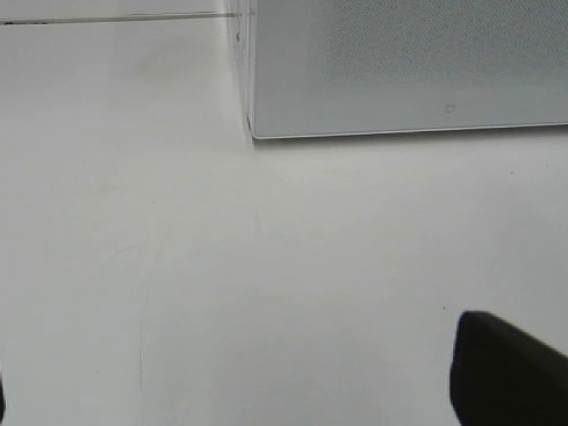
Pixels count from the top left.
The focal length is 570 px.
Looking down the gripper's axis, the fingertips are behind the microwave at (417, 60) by 39.0 cm.
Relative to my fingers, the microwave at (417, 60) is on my right.
